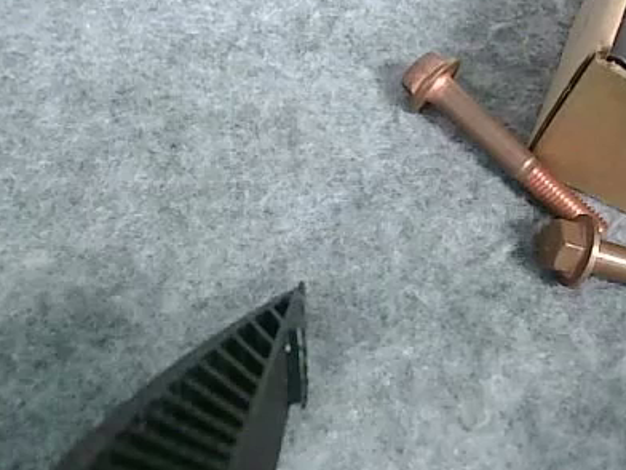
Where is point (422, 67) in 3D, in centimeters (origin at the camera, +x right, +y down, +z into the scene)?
(3.3, -5.0, 21.0)

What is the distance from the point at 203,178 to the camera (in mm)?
195

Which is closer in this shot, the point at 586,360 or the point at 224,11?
the point at 586,360

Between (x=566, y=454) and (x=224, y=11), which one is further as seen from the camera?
(x=224, y=11)

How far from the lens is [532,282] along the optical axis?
19.2 centimetres

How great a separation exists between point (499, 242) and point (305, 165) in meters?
0.058

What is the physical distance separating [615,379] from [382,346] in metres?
0.060

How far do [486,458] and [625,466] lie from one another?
34mm

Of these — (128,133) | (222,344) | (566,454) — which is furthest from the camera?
(128,133)

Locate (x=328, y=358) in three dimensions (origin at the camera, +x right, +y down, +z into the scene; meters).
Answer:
(0.004, 0.029, 0.174)

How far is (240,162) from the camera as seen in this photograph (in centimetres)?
19.9

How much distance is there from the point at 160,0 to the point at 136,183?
0.231 ft

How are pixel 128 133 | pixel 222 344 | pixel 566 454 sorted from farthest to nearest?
pixel 128 133, pixel 566 454, pixel 222 344

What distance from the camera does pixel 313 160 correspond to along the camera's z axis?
0.665 ft

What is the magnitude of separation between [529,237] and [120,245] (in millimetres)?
110

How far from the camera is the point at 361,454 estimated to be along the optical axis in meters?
0.164

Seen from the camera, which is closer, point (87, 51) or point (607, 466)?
point (607, 466)

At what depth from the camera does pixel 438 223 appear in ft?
0.649

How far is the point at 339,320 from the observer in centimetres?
17.9

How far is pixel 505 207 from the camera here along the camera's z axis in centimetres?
20.4

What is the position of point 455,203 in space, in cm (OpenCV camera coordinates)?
(4.0, -0.9, 20.2)

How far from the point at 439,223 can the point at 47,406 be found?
0.351ft

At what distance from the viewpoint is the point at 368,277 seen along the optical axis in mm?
186
